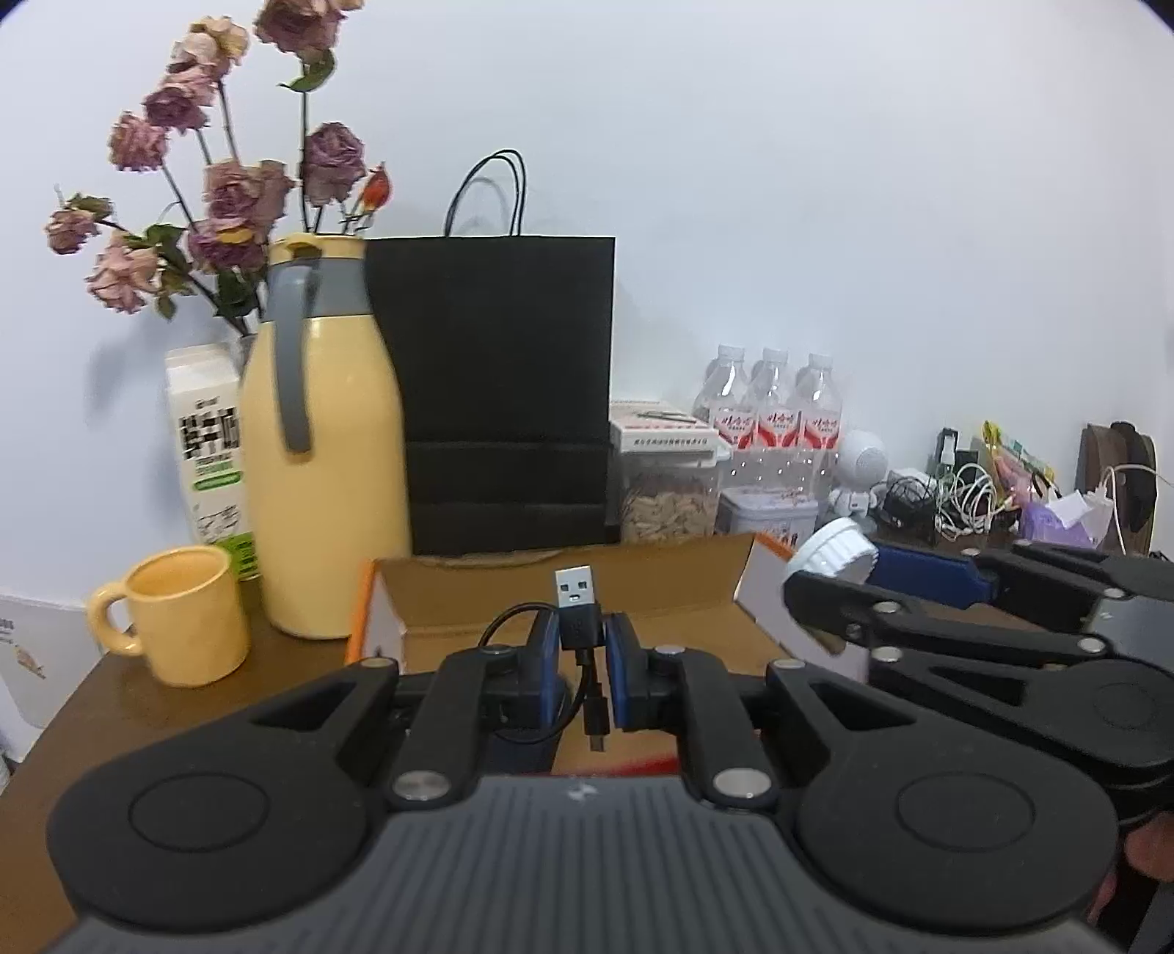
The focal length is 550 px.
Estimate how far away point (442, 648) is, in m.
0.397
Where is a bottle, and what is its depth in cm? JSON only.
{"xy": [723, 402], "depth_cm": 63.1}
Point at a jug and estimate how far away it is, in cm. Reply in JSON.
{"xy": [320, 392], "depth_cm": 34.8}
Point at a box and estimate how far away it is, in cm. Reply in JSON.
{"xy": [202, 376], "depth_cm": 41.0}
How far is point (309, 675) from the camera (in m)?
0.349
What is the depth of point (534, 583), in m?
0.425
